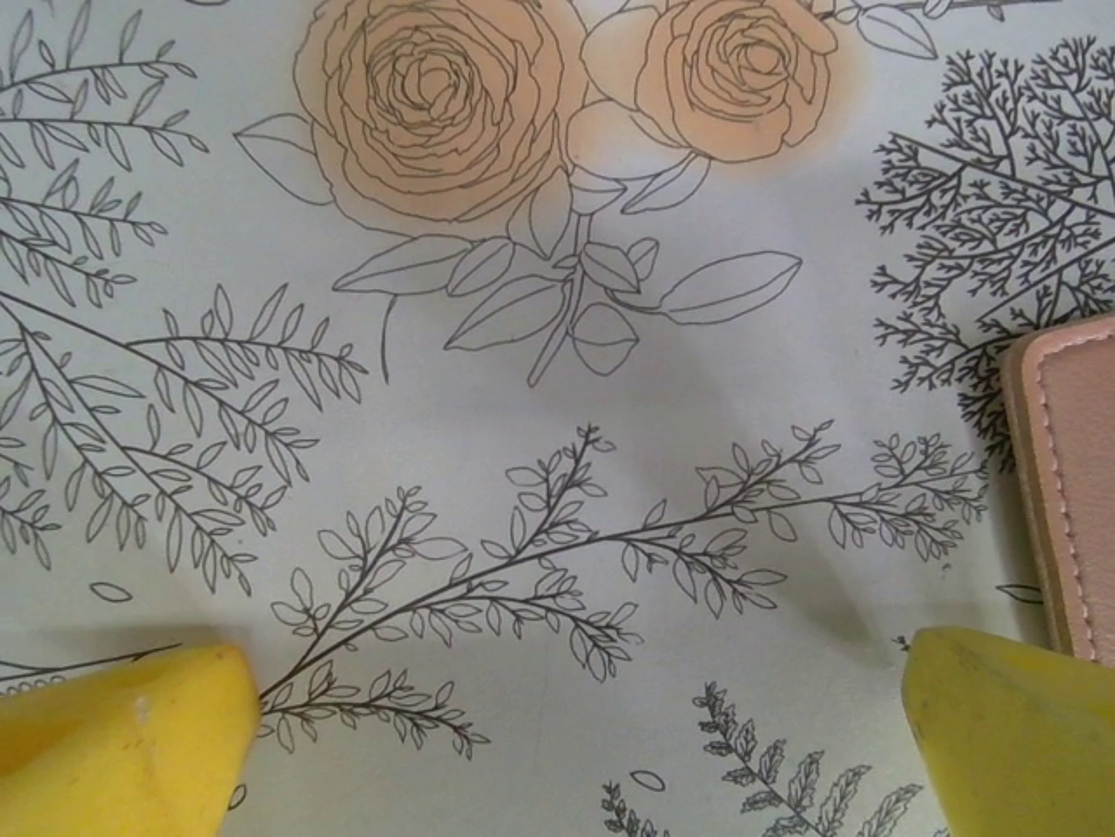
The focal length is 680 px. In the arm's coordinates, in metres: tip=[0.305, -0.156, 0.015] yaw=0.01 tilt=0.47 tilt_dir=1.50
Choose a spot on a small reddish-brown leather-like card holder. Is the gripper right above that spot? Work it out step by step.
Small reddish-brown leather-like card holder: pixel (1058, 370)
Going straight down, the gripper lands at: (576, 664)
Gap right in the picture: about 0.066 m
Gap up in the picture: about 0.040 m
Picture right, in the arm's axes = (cos(yaw), sin(yaw)) = (cos(0.01), sin(0.01)) = (1.000, 0.010)
Picture up, in the arm's axes = (-sin(yaw), cos(yaw)) = (-0.010, 1.000)
Move = gap right * picture right + gap up * picture up = 0.066 * (1.000, 0.010) + 0.040 * (-0.010, 1.000) = (0.066, 0.041) m
New position = tip + move = (0.305, -0.156) + (0.066, 0.041) = (0.371, -0.115) m
Length of the move = sqrt(0.066^2 + 0.041^2) = 0.078 m
Lined up (within 0.02 m)? 0.078 >= 0.02, so no
